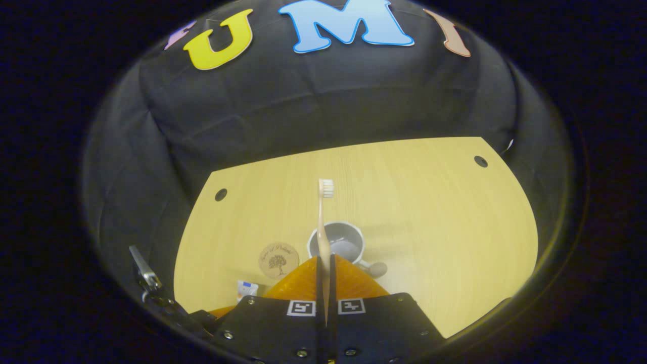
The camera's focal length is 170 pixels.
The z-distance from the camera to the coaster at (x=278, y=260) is 30 cm.
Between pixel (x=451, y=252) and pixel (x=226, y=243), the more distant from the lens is pixel (x=226, y=243).
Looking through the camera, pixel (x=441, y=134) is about 50 cm away.
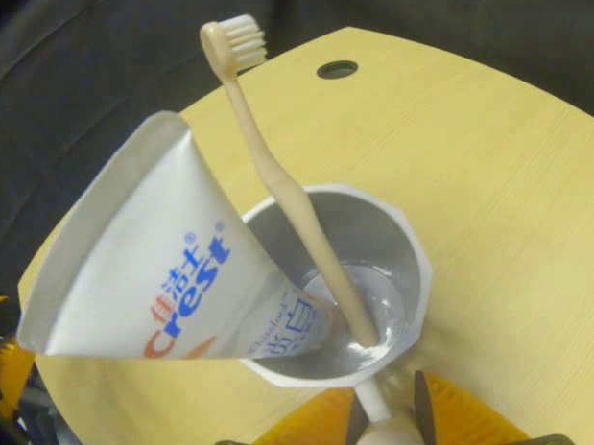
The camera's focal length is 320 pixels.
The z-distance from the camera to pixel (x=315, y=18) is 60 cm.
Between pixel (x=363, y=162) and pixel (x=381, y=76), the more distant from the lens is pixel (x=381, y=76).
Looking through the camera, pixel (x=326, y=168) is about 33 cm away.
